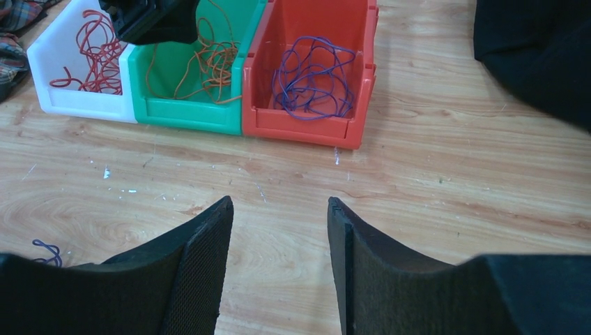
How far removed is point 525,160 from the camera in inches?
11.93

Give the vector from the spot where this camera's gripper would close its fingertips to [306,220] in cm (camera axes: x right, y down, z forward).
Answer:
(2.0, 3.3, 13.9)

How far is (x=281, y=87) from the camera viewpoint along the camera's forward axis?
1.201ft

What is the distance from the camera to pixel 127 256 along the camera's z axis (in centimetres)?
7.6

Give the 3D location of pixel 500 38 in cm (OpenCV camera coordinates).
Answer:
(25.0, -15.4, 35.8)

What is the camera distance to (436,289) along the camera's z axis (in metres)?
0.043

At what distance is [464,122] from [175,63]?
0.344m

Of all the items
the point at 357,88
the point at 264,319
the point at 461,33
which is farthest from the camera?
the point at 461,33

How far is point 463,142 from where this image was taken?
12.54 inches

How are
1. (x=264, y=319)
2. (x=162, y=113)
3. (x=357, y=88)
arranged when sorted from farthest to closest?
(x=162, y=113), (x=357, y=88), (x=264, y=319)

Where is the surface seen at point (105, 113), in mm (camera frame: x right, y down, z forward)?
(-207, -58, 328)

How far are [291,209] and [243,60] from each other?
15.2 centimetres

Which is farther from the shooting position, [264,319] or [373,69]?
[373,69]

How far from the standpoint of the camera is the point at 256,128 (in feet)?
0.988

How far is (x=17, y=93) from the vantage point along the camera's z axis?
1.316ft

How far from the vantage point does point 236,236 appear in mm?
284

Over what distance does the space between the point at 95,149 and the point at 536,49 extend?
0.518 m

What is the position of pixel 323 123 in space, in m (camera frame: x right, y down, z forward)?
(0.029, -0.040, 0.290)

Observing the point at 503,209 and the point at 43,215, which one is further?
the point at 43,215

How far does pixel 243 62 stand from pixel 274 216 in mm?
151

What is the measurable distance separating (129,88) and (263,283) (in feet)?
0.782

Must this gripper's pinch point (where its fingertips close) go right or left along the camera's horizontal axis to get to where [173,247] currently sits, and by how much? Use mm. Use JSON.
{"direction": "left", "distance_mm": 27}

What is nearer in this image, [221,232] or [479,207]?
[221,232]

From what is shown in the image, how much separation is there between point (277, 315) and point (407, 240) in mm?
133

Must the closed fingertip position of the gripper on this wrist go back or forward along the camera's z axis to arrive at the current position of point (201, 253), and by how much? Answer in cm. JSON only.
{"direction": "back", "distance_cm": 5.7}

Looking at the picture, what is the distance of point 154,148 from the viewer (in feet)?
1.121

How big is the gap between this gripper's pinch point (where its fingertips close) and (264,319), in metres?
0.148
